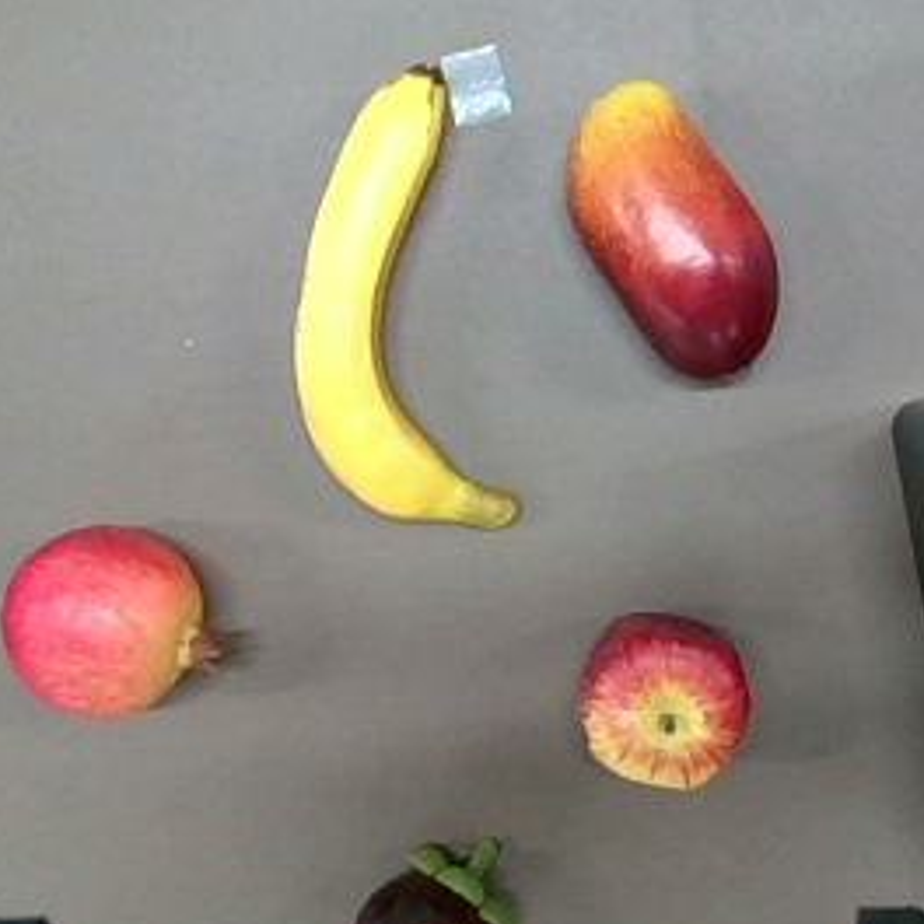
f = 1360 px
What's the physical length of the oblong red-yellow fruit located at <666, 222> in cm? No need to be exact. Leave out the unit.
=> 12
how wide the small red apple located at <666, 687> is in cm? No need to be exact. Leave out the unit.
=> 6
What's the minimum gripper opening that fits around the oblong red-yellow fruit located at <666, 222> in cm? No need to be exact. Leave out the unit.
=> 6
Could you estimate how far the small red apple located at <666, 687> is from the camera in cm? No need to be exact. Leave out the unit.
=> 52
